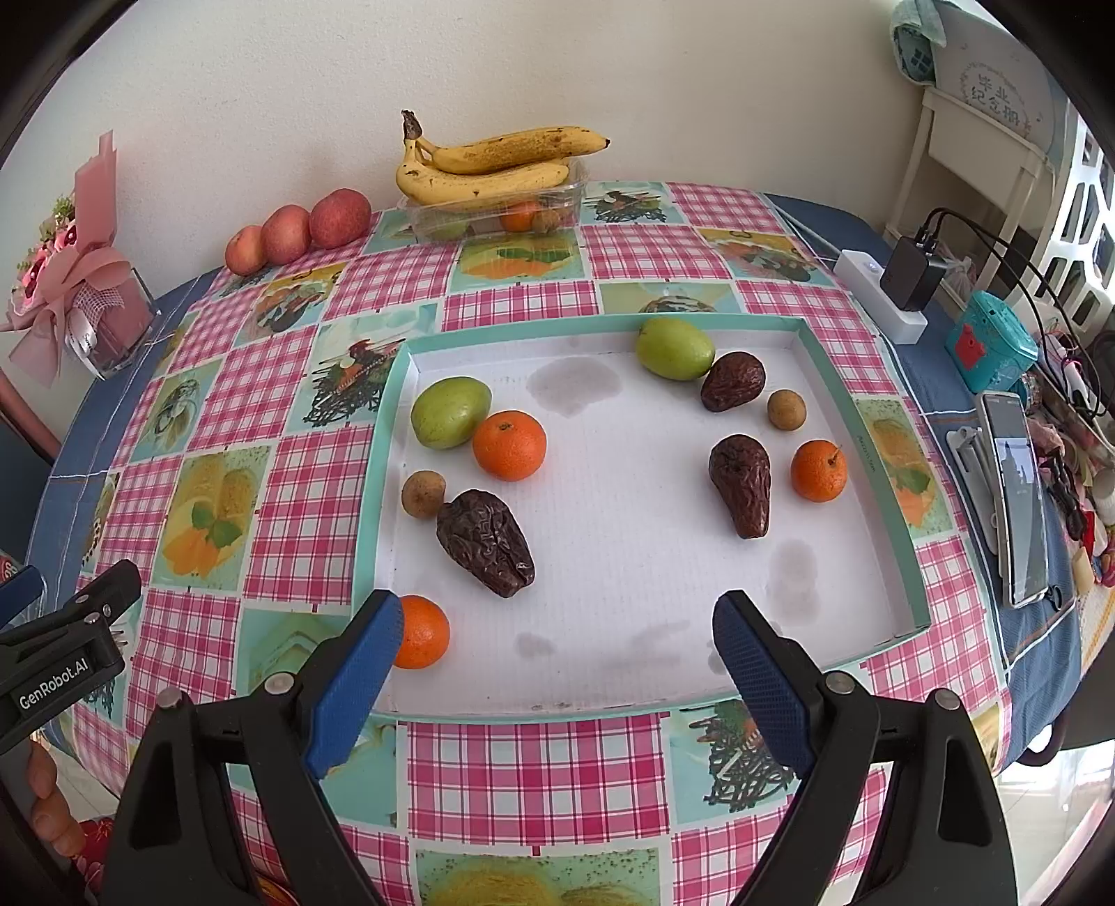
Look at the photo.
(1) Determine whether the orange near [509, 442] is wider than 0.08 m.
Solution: no
